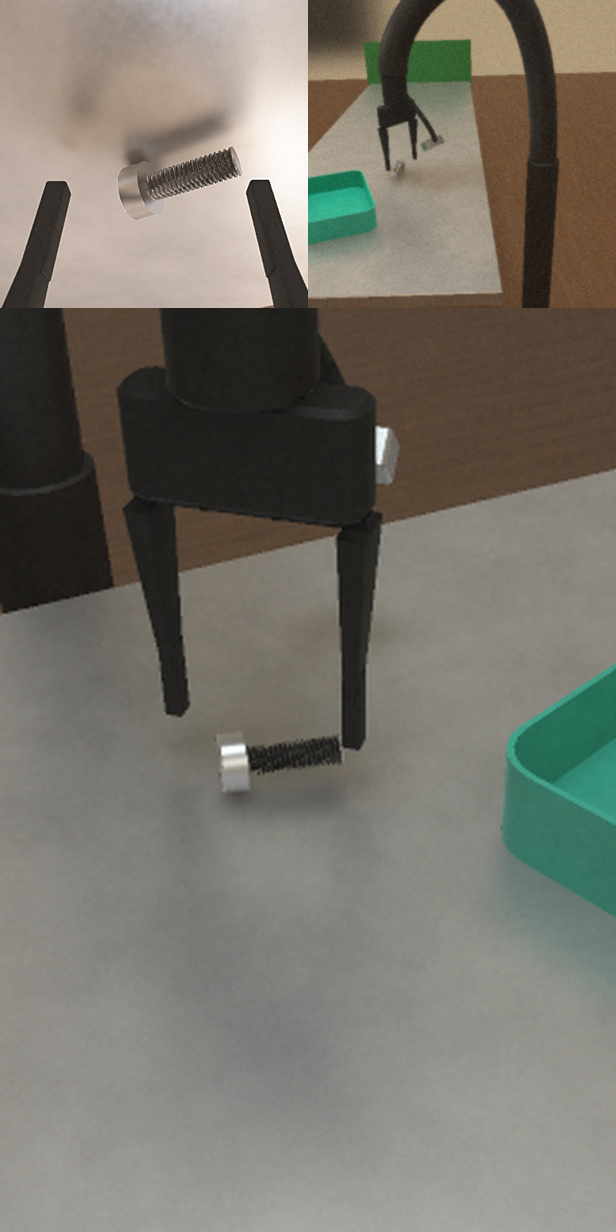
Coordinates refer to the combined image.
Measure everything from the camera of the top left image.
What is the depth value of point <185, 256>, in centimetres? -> The camera is 27 centimetres from point <185, 256>.
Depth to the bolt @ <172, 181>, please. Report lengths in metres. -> Roughly 0.15 metres from the viewpoint.
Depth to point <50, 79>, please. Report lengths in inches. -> 5 inches from the camera.
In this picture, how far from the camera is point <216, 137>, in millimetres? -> That's 154 millimetres.
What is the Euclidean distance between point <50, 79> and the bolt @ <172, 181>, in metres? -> About 0.07 metres.
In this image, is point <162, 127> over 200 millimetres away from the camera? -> no
